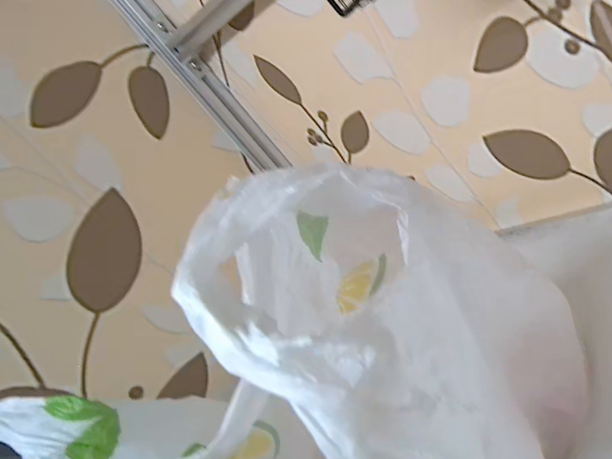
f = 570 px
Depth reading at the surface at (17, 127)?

Roughly 85.5 cm.

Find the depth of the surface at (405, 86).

Approximately 73.5 cm.

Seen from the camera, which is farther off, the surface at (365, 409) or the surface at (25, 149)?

the surface at (25, 149)

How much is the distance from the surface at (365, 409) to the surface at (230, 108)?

Estimated: 73.4 cm.

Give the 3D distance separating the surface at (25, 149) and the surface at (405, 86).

Approximately 47.1 cm.

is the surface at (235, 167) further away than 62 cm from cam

yes

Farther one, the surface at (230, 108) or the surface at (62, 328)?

The surface at (230, 108), it's more distant.

